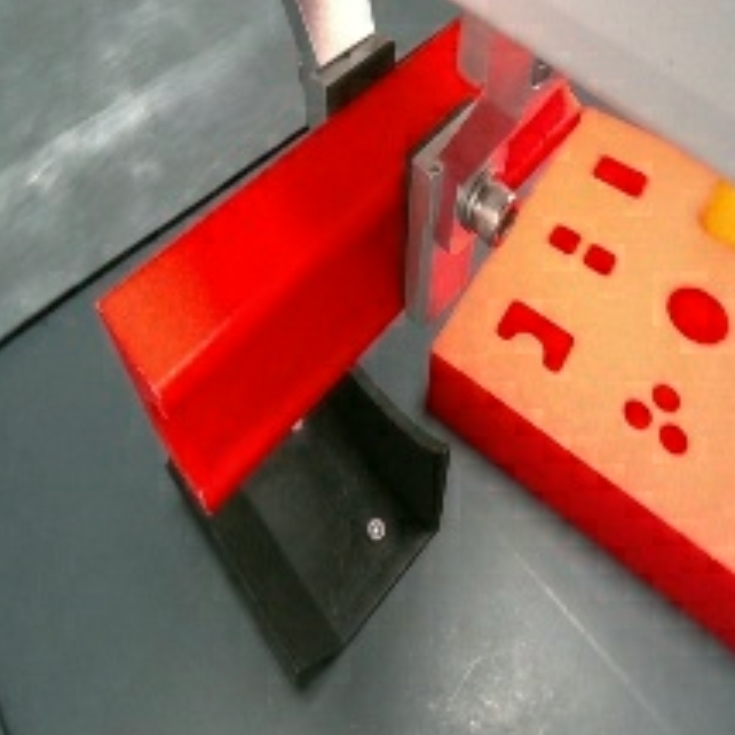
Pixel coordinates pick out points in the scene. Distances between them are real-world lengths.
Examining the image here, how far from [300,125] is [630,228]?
0.29 metres

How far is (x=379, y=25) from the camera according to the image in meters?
0.53

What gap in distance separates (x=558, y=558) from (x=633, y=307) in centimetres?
12.4

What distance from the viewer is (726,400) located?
297 millimetres

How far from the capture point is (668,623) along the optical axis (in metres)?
0.29

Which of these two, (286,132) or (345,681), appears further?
(286,132)

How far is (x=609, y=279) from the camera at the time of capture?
0.34 meters

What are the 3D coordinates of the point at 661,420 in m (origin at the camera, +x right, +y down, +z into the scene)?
(0.161, 0.022, 0.292)

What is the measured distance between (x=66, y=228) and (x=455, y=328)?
0.982 ft

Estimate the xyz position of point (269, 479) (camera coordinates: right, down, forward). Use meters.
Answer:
(-0.060, 0.051, 0.330)

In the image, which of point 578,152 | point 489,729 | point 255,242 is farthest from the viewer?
point 578,152

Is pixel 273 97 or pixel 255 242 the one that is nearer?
pixel 255 242

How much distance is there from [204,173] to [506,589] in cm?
33.9

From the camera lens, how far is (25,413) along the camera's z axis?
1.197ft

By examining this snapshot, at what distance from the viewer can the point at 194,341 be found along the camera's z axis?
107 mm

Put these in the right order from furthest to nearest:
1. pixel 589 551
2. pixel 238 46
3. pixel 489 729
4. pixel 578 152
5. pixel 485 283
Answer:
1. pixel 238 46
2. pixel 578 152
3. pixel 485 283
4. pixel 589 551
5. pixel 489 729

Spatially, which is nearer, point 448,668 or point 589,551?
point 448,668

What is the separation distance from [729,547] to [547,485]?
91mm

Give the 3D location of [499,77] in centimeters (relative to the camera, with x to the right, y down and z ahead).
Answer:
(2.8, -4.6, 11.2)

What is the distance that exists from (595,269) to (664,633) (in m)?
0.17

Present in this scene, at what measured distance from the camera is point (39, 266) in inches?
15.58

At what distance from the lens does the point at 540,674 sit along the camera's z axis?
0.929ft

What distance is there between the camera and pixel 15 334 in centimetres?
39.6
